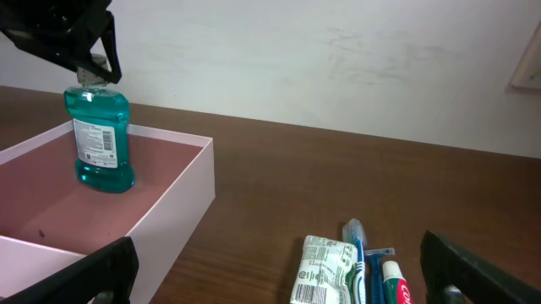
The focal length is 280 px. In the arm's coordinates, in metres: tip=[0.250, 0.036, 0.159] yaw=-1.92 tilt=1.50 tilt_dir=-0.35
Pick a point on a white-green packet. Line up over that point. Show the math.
White-green packet: pixel (325, 274)
Spot straight below the gripper: below the image
Offset right in the image: about 0.062 m
Offset up in the image: about 0.097 m
Image right, in the arm's axes = (cos(yaw), sin(yaw)) = (cos(-1.92), sin(-1.92)) = (-0.342, -0.940)
Image up, in the arm's axes = (-sin(yaw), cos(yaw)) = (0.940, -0.342)
Move = offset right * image right + offset up * image up = 0.062 * (-0.342, -0.940) + 0.097 * (0.940, -0.342) = (0.070, -0.091) m
Goal = tip + move = (0.250, 0.036) + (0.070, -0.091) = (0.320, -0.055) m
Length of the move = sqrt(0.070^2 + (-0.091)^2) = 0.115 m
Lined up to begin with (within 0.02 m)? 0.115 >= 0.02, so no
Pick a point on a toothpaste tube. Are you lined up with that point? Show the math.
Toothpaste tube: pixel (395, 285)
Spot straight below the gripper: below the image
Offset right in the image: about 0.130 m
Offset up in the image: about 0.098 m
Image right, in the arm's axes = (cos(yaw), sin(yaw)) = (cos(-1.92), sin(-1.92)) = (-0.342, -0.940)
Image up, in the arm's axes = (-sin(yaw), cos(yaw)) = (0.940, -0.342)
Move = offset right * image right + offset up * image up = 0.130 * (-0.342, -0.940) + 0.098 * (0.940, -0.342) = (0.048, -0.156) m
Goal = tip + move = (0.250, 0.036) + (0.048, -0.156) = (0.298, -0.120) m
Length of the move = sqrt(0.048^2 + (-0.156)^2) = 0.163 m
Lined up (within 0.02 m)? 0.163 >= 0.02, so no
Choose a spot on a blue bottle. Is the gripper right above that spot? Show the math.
Blue bottle: pixel (96, 105)
Spot straight below the gripper: below the image
Offset right in the image: about -0.195 m
Offset up in the image: about 0.231 m
Image right, in the arm's axes = (cos(yaw), sin(yaw)) = (cos(-1.92), sin(-1.92)) = (-0.342, -0.940)
Image up, in the arm's axes = (-sin(yaw), cos(yaw)) = (0.940, -0.342)
Move = offset right * image right + offset up * image up = -0.195 * (-0.342, -0.940) + 0.231 * (0.940, -0.342) = (0.284, 0.104) m
Goal = tip + move = (0.250, 0.036) + (0.284, 0.104) = (0.534, 0.140) m
Length of the move = sqrt(0.284^2 + 0.104^2) = 0.302 m
Lined up (within 0.02 m)? 0.302 >= 0.02, so no
